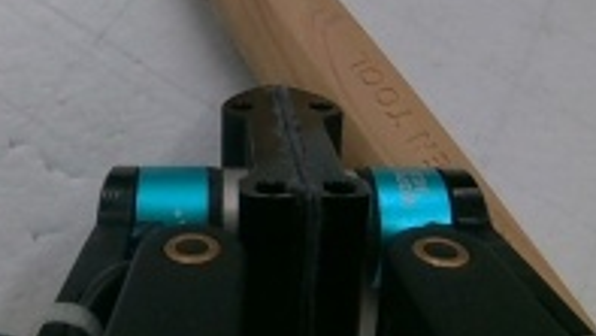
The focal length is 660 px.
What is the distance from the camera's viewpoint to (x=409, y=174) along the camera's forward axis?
3.10 inches

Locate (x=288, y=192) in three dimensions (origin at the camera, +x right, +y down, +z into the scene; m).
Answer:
(-0.001, 0.003, 0.072)

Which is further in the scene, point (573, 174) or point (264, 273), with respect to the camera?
point (573, 174)

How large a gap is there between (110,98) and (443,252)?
0.065 metres

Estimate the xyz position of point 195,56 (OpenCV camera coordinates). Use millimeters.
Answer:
(-19, -21, 118)

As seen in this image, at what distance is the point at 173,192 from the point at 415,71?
0.071 m

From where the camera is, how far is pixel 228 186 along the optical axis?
74 millimetres

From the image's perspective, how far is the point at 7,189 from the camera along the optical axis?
0.100 metres

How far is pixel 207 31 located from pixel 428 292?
0.241 feet

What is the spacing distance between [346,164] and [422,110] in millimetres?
13

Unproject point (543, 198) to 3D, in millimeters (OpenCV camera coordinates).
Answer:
(44, 5, 128)

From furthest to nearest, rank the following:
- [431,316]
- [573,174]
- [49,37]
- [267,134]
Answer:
[573,174]
[49,37]
[267,134]
[431,316]

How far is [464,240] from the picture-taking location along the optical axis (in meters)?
0.072

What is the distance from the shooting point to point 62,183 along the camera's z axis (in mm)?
103

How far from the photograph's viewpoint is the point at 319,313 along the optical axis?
7.4 cm

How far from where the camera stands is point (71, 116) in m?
0.107

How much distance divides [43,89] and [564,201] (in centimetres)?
9.6

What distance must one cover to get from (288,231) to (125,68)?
5.7 cm

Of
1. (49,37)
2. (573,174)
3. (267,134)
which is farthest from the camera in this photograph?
(573,174)

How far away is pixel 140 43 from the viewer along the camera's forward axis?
0.116 m

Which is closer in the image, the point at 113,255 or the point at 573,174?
the point at 113,255

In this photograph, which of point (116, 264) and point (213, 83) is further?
point (213, 83)

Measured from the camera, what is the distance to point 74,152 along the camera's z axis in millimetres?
105
